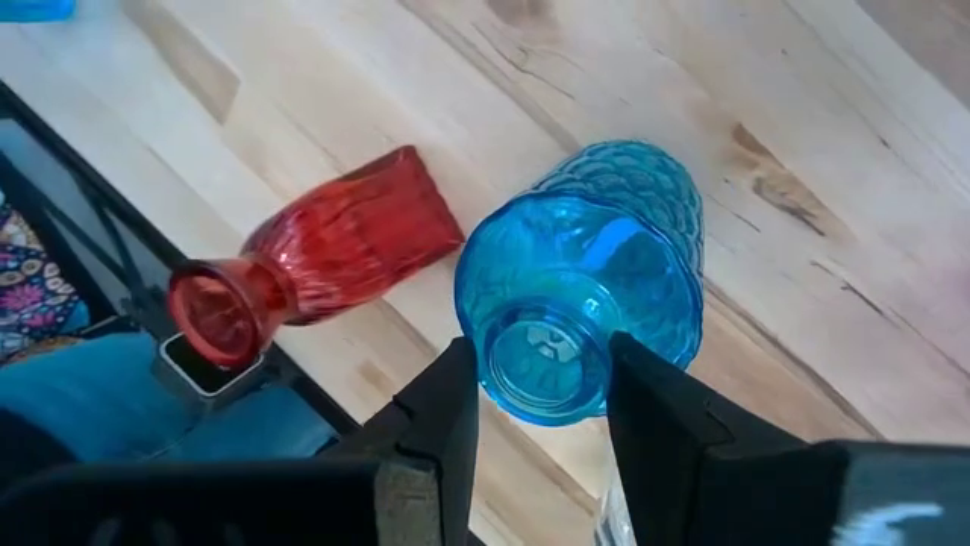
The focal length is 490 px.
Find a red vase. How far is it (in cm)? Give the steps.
Pixel: (369, 228)
Opposite edges: (185, 332), (436, 191)
Size in pixels = sqrt((436 - 185)**2 + (332 - 191)**2) = 288 px
Real size ~ 11.3 cm
Distance = focal length * real size / size in pixels = 490 * 11.3 / 288 = 19.2 cm
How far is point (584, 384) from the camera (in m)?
0.100
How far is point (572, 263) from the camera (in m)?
0.107
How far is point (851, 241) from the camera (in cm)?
17.4
